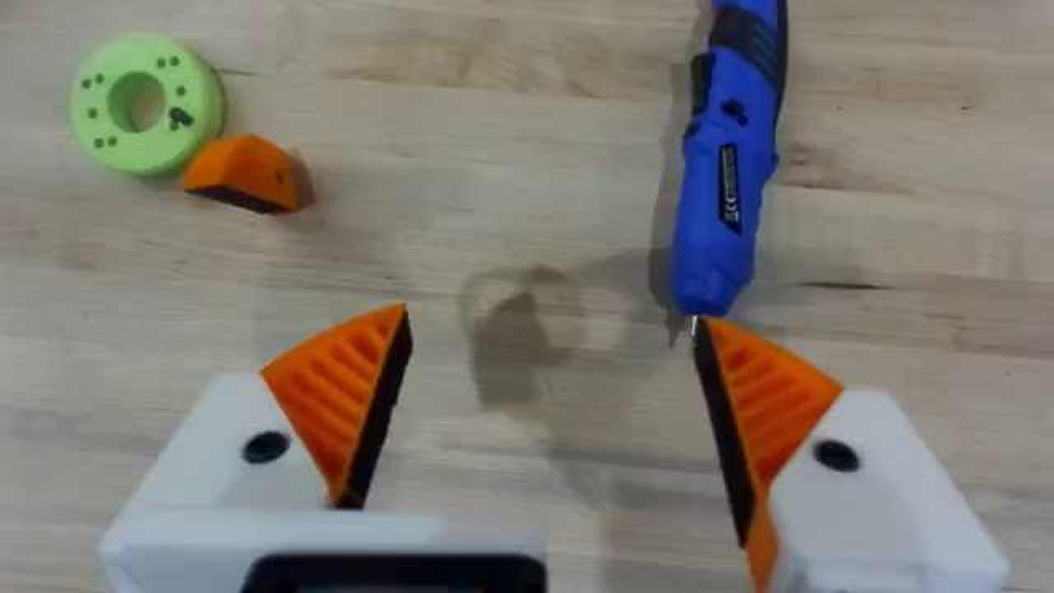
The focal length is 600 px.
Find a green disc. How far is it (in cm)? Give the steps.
Position in the image: (140, 66)
Edges: (89, 154), (196, 56)
Span in the image = √((196 - 89)² + (154 - 56)²) = 145 px
Physical span ≈ 9.0 cm
Distance = focal length · physical span / span in the image = 600 · 9.0 / 145 = 37.2 cm
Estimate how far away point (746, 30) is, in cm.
33.9
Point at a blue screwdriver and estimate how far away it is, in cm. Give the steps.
Position in the image: (741, 66)
Edges: (684, 152), (775, 163)
Span in the image = √((775 - 684)² + (163 - 152)²) = 92 px
Physical span ≈ 5.2 cm
Distance = focal length · physical span / span in the image = 600 · 5.2 / 92 = 33.9 cm
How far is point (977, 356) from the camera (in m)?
0.367
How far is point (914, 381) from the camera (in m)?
0.368
